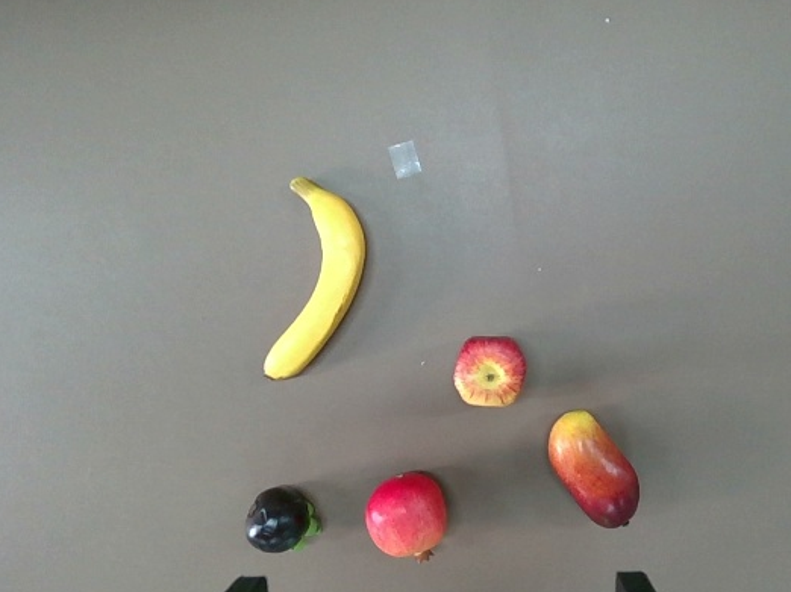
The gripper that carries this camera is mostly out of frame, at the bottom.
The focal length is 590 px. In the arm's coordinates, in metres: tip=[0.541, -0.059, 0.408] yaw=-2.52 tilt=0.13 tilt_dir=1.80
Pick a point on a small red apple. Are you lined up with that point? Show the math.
Small red apple: at (490, 367)
Where the gripper would land: (491, 353)
Offset right in the image: about -0.002 m
Offset up in the image: about -0.012 m
Image right, in the arm's axes = (cos(yaw), sin(yaw)) = (cos(-2.52), sin(-2.52)) = (-0.813, -0.582)
Image up, in the arm's axes = (-sin(yaw), cos(yaw)) = (0.582, -0.813)
Move = offset right * image right + offset up * image up = -0.002 * (-0.813, -0.582) + (-0.012) * (0.582, -0.813) = (-0.005, 0.011) m
Target = tip + move = (0.541, -0.059) + (-0.005, 0.011) = (0.536, -0.048) m
Length of the move = sqrt((-0.005)^2 + 0.011^2) = 0.012 m
Lined up (within 0.02 m)? 0.012 < 0.02, so yes
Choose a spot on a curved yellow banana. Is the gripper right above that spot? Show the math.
Curved yellow banana: at (305, 336)
Where the gripper would land: (491, 353)
Offset right in the image: about -0.172 m
Offset up in the image: about 0.012 m
Image right, in the arm's axes = (cos(yaw), sin(yaw)) = (cos(-2.52), sin(-2.52)) = (-0.813, -0.582)
Image up, in the arm's axes = (-sin(yaw), cos(yaw)) = (0.582, -0.813)
Move = offset right * image right + offset up * image up = -0.172 * (-0.813, -0.582) + 0.012 * (0.582, -0.813) = (0.147, 0.090) m
Target = tip + move = (0.541, -0.059) + (0.147, 0.090) = (0.688, 0.031) m
Length of the move = sqrt(0.147^2 + 0.090^2) = 0.172 m
Lined up (within 0.02 m)? 0.172 >= 0.02, so no
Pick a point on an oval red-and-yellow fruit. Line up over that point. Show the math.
Oval red-and-yellow fruit: at (591, 465)
Where the gripper would land: (491, 353)
Offset right in the image: about 0.090 m
Offset up in the image: about -0.108 m
Image right, in the arm's axes = (cos(yaw), sin(yaw)) = (cos(-2.52), sin(-2.52)) = (-0.813, -0.582)
Image up, in the arm's axes = (-sin(yaw), cos(yaw)) = (0.582, -0.813)
Move = offset right * image right + offset up * image up = 0.090 * (-0.813, -0.582) + (-0.108) * (0.582, -0.813) = (-0.136, 0.035) m
Target = tip + move = (0.541, -0.059) + (-0.136, 0.035) = (0.405, -0.024) m
Length of the move = sqrt((-0.136)^2 + 0.035^2) = 0.140 m
Lined up before the move (within 0.02 m)? 0.140 >= 0.02, so no
